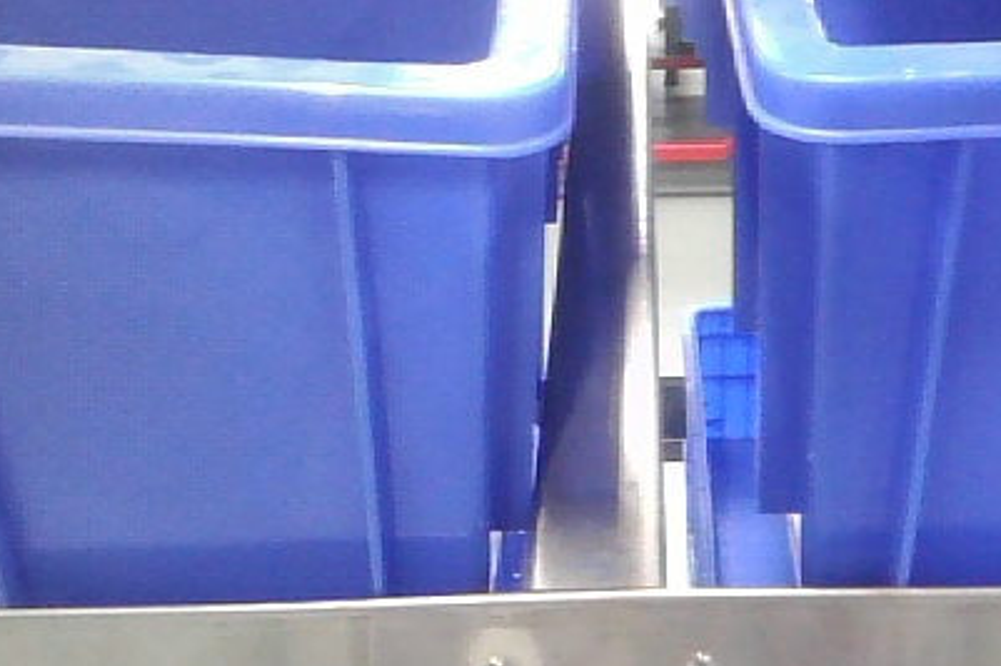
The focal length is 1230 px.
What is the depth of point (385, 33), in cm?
58.5
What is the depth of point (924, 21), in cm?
71.4
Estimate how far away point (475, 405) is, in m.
0.314
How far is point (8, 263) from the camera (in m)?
0.286
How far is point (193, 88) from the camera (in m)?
0.250
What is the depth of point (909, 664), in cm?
34.4
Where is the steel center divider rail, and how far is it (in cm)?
(600, 522), 35.8 cm
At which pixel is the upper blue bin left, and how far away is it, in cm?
(220, 108), 25.1 cm
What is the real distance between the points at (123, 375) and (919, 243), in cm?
19.7
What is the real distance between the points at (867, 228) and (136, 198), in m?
0.167
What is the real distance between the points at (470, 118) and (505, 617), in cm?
14.3
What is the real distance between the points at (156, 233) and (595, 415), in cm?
16.0
